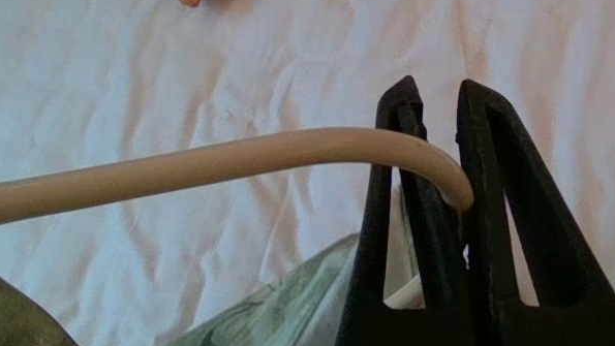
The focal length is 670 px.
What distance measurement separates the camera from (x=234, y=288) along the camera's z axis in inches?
21.07

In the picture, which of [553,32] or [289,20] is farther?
[289,20]

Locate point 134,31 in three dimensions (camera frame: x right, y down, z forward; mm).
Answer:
(-174, -146, 705)

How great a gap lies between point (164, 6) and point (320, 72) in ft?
0.70

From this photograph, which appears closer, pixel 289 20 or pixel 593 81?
pixel 593 81

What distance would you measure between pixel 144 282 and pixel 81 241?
82 millimetres

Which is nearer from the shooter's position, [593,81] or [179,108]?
[593,81]

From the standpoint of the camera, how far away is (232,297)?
53.2cm

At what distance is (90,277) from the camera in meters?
0.59

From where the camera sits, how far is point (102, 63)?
0.70 metres

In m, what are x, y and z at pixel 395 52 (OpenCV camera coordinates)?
(0.075, -0.102, 0.555)

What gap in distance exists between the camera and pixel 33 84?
736mm

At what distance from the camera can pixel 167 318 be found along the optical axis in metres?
0.55

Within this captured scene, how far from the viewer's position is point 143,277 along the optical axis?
573 mm

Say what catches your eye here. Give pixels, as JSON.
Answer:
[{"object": "cream hanger", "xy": [208, 162]}]

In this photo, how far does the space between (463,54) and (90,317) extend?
36.8 cm

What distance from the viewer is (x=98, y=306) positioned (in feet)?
1.89

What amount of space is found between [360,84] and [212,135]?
0.14 metres
